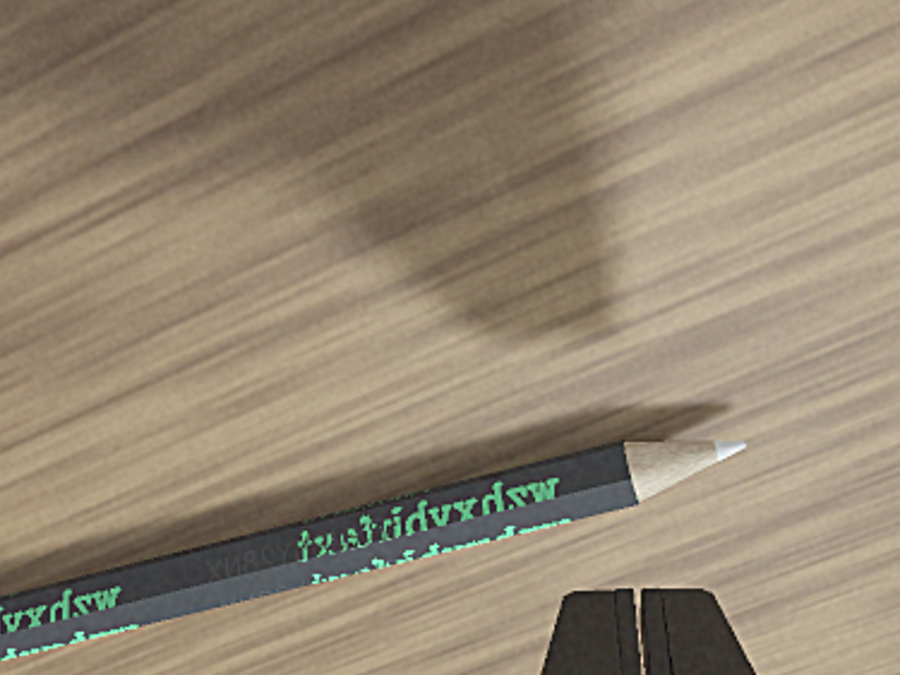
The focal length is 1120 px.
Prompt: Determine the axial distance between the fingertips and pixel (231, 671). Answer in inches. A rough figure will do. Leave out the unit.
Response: 1

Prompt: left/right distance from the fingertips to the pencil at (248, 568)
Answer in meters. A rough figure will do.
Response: left 0.05

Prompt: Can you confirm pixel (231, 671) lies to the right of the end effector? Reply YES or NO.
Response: NO

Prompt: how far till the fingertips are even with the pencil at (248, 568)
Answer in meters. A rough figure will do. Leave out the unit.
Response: 0.02

